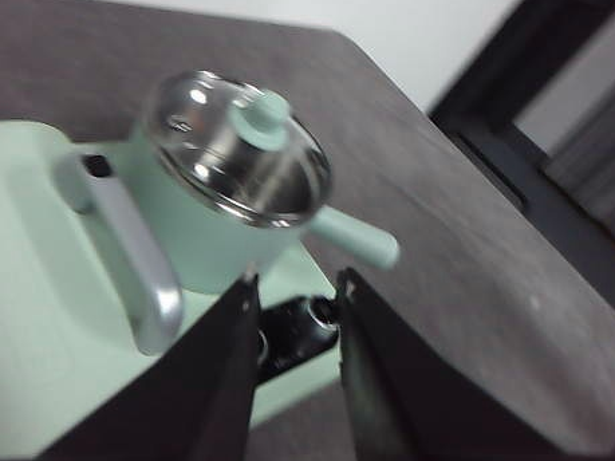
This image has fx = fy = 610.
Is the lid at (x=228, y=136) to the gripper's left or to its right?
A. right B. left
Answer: B
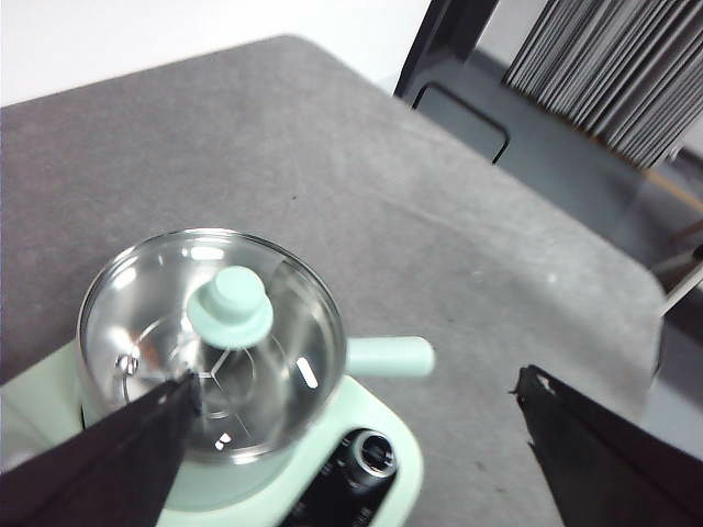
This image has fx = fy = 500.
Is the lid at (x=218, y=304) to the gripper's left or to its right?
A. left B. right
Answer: A
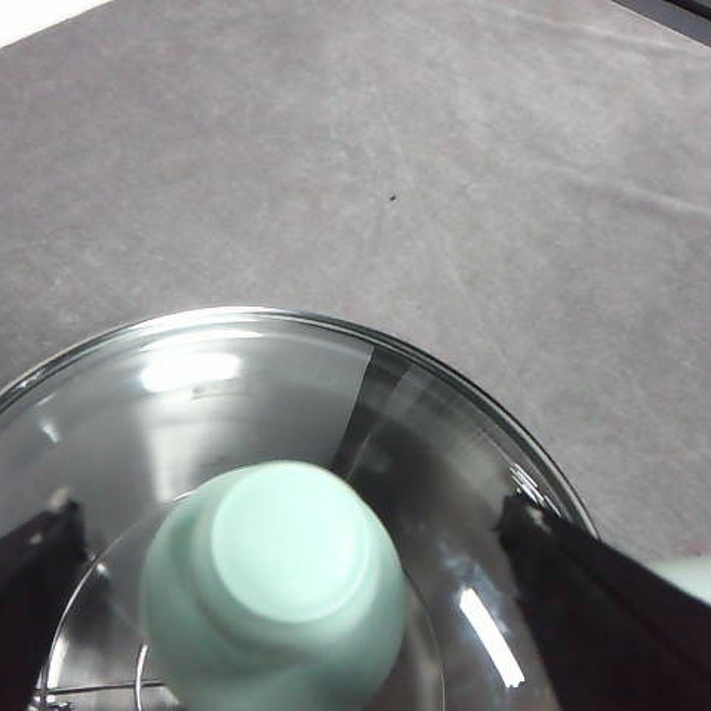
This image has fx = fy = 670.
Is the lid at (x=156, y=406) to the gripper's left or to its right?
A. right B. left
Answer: B
